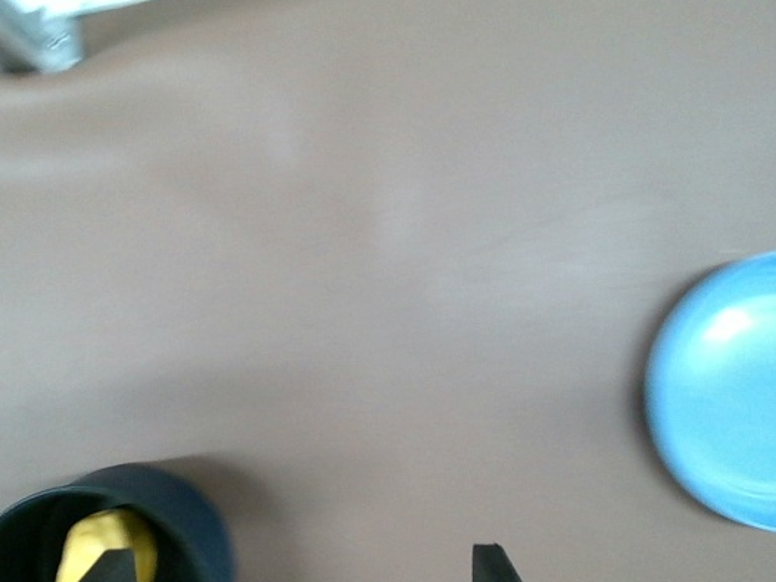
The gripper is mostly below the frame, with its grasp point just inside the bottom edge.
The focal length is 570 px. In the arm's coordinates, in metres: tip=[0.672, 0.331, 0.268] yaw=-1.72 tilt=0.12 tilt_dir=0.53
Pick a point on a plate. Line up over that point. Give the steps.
Plate: at (729, 358)
Where the gripper would land: (352, 416)
Gap right in the image: about 0.278 m
Gap up in the image: about 0.043 m
Image right, in the arm's axes = (cos(yaw), sin(yaw)) = (cos(-1.72), sin(-1.72)) = (-0.149, -0.989)
Image up, in the arm's axes = (-sin(yaw), cos(yaw)) = (0.989, -0.149)
Move = gap right * image right + gap up * image up = 0.278 * (-0.149, -0.989) + 0.043 * (0.989, -0.149) = (0.001, -0.281) m
New position = tip + move = (0.672, 0.331) + (0.001, -0.281) = (0.673, 0.050) m
Length of the move = sqrt(0.001^2 + (-0.281)^2) = 0.281 m
Lined up already (within 0.02 m)? 0.281 >= 0.02, so no
